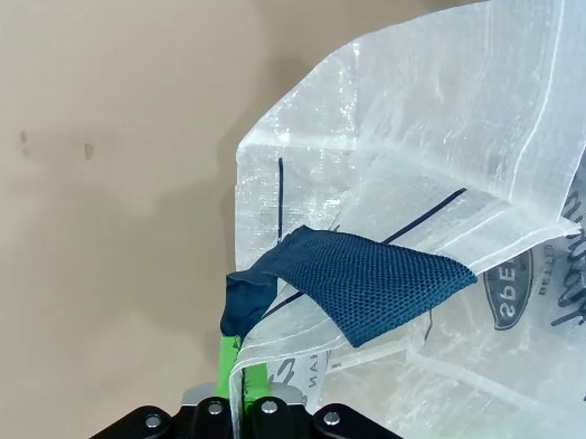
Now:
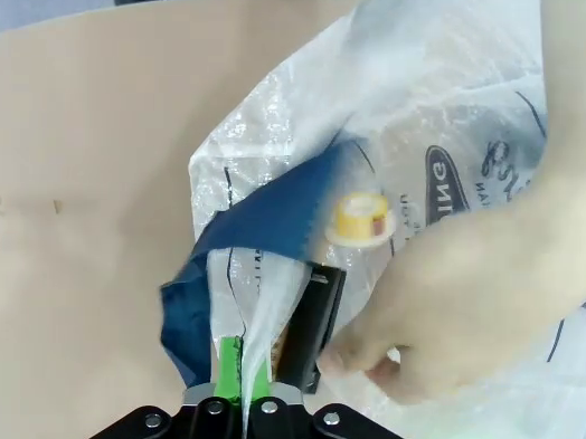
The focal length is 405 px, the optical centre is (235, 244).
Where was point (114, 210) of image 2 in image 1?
[148, 159]
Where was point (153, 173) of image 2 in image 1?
[196, 125]
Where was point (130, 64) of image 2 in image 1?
[186, 6]
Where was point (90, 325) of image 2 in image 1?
[104, 280]
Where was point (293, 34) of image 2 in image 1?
[360, 4]
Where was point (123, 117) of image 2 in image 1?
[171, 61]
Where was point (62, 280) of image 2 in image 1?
[81, 228]
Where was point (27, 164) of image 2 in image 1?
[59, 97]
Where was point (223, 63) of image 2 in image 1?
[285, 20]
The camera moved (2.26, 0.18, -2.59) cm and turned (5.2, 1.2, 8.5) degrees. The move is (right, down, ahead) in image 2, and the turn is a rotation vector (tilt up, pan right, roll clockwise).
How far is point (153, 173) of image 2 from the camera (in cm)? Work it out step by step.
Same point in image 1: (196, 125)
Lens distortion: small
With the camera's turn undone = (196, 125) rotated by (-5.2, -1.2, -8.5) degrees = (174, 171)
Disparity in x = 174 − 153 = 21 px
Pixels from centre = 174 − 235 = -61 px
Depth = (focal length × move right − pixels from centre × move ahead) ÷ disparity = (405 × 2.26 − (-61) × (-2.59)) ÷ 21 = (915.3 − 157.99) ÷ 21 = 757.31 ÷ 21 = 36.1 cm
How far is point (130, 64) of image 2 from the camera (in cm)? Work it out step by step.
Same point in image 1: (186, 6)
Lens distortion: too large to triangulate
Depth by eye ≈ 35.3 cm
